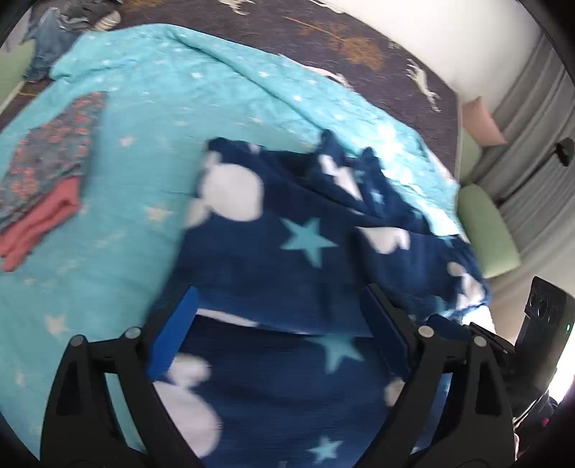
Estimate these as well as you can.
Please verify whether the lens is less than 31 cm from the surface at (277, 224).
Yep.
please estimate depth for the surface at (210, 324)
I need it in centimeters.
About 12.7 cm.
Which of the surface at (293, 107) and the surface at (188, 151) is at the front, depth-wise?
The surface at (188, 151).
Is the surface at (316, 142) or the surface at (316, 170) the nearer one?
The surface at (316, 170).
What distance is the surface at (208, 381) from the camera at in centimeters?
About 10.4 cm.
